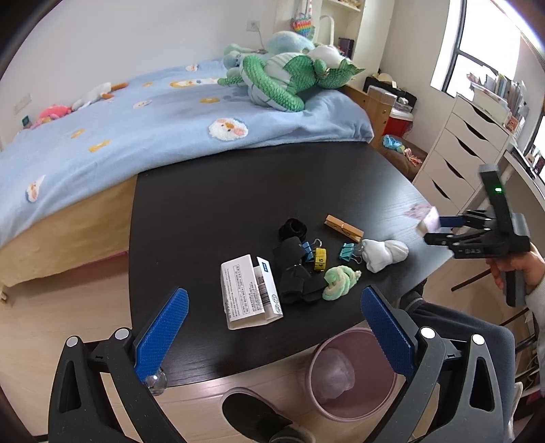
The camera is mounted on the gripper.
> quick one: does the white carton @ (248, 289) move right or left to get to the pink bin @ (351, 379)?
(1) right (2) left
1
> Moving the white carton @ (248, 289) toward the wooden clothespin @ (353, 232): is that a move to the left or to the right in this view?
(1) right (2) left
1
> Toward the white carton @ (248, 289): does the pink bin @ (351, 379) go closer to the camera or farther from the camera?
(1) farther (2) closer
2
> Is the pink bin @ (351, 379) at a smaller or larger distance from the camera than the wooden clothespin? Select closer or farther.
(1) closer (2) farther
2
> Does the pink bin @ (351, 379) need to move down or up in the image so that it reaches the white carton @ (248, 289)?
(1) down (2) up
2
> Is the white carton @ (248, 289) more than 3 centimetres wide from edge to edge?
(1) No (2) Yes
2
